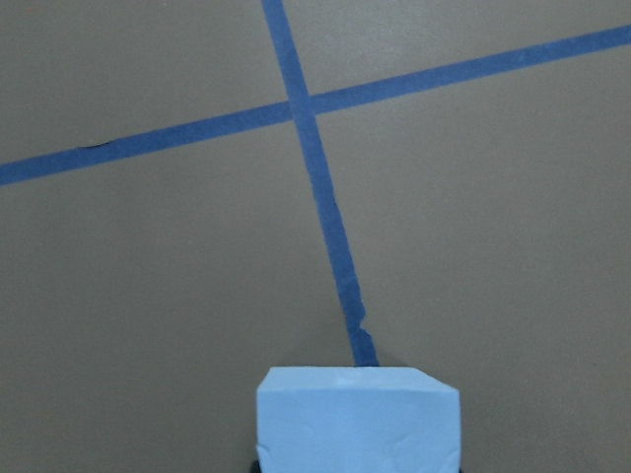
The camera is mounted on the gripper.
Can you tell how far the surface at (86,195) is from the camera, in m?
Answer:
0.205m
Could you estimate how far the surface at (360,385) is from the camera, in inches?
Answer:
5.5in
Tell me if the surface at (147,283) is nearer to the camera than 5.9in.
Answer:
nope
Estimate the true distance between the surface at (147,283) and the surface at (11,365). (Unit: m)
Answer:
0.065m
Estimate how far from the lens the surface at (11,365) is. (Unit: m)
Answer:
0.192m
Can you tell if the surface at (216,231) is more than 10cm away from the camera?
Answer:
yep
